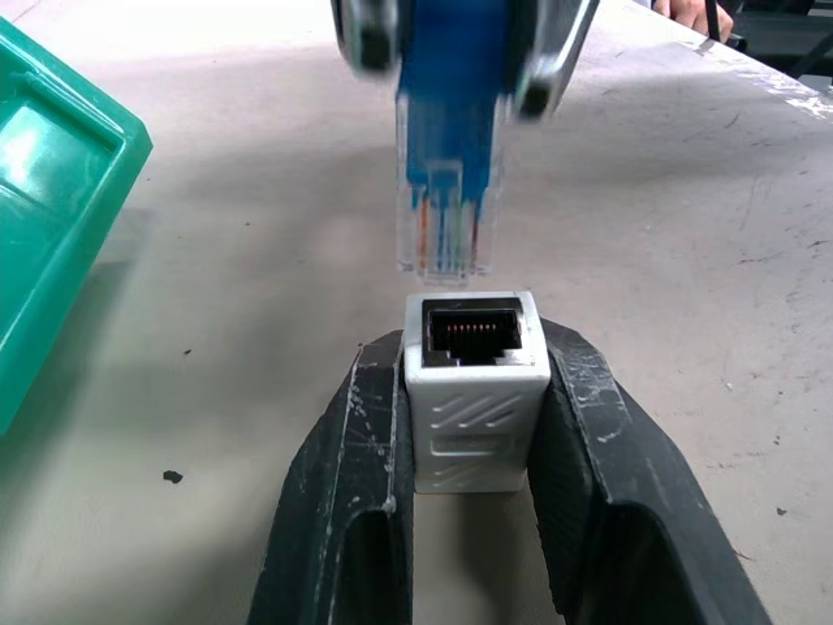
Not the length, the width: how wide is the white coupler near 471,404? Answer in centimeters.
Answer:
about 2.0 centimeters
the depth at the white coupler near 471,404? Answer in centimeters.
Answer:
about 7.6 centimeters
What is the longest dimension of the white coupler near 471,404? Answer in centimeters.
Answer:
about 3.4 centimeters
